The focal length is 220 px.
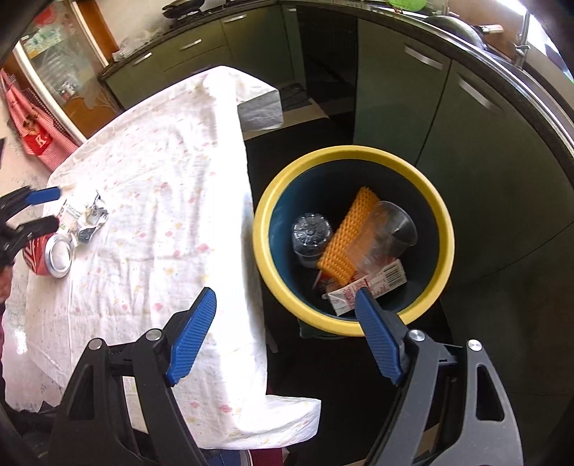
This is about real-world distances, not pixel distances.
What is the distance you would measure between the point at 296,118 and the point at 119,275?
4.400 ft

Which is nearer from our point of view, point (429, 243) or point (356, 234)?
point (429, 243)

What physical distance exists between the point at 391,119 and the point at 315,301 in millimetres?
637

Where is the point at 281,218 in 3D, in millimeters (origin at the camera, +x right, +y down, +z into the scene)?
(-4, -21, 290)

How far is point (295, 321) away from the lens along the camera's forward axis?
79.9cm

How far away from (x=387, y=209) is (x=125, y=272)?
320mm

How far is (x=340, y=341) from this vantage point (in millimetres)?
735

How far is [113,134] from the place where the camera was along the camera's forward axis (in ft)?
1.106

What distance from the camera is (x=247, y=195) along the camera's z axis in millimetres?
292

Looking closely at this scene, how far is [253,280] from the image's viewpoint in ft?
0.805

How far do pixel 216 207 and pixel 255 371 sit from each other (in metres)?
0.179

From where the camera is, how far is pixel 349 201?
0.327 metres

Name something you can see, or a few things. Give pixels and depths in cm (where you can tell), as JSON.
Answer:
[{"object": "clear plastic cup", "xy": [391, 229]}, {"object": "carton", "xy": [373, 283], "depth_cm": 27.8}, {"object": "can", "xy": [47, 255]}, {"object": "bottle", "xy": [309, 233], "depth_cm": 30.9}, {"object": "yellow-rimmed bin", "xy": [273, 201], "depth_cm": 25.9}]

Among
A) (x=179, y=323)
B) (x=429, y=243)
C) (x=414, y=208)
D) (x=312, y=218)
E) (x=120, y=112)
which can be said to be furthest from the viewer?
(x=120, y=112)

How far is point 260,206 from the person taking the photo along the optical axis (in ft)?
0.823

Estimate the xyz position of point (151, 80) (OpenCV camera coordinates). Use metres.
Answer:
(-0.906, -1.048, 1.016)

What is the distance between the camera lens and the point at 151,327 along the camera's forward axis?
16.6 centimetres

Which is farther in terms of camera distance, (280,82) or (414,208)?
(280,82)
